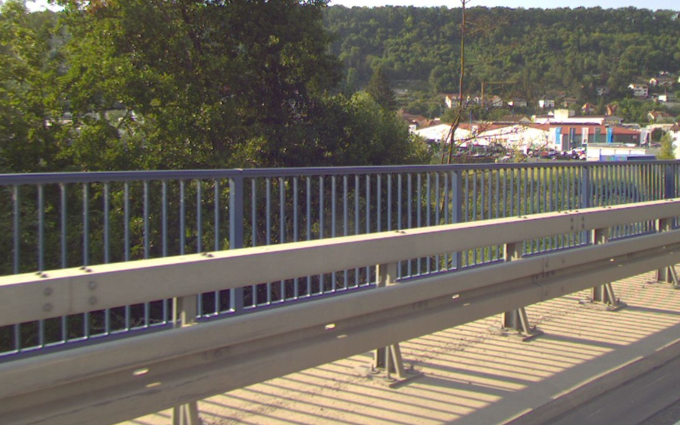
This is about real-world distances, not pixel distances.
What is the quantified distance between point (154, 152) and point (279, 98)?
5740mm

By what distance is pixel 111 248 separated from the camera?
12.6 m

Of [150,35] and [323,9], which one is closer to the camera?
[150,35]

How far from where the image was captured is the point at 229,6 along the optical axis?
56.8 ft

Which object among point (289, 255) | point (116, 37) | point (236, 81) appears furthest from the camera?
point (289, 255)

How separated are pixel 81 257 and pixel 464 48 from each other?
14.8 meters

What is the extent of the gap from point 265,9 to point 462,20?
7215mm

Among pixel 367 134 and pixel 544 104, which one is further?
pixel 544 104

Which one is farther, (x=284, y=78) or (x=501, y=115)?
(x=501, y=115)

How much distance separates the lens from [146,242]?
14.3m

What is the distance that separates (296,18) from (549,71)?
9.32 metres

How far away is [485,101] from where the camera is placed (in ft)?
67.4

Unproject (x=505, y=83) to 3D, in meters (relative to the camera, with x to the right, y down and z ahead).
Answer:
(5.29, -3.96, 19.95)

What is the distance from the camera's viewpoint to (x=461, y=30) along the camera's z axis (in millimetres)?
21565

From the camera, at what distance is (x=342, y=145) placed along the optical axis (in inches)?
766

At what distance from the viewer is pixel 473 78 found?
20.9 m

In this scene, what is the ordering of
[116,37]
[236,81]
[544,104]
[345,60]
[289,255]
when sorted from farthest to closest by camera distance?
1. [544,104]
2. [289,255]
3. [236,81]
4. [345,60]
5. [116,37]

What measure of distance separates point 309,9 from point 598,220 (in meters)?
13.9

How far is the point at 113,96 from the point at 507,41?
14203 mm

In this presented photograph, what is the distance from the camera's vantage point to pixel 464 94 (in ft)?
73.6

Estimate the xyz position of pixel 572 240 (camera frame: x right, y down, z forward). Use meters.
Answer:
(2.71, 0.31, 7.48)

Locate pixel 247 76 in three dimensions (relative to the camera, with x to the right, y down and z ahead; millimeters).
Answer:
(-2688, -3807, 18071)

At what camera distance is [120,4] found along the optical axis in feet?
46.8
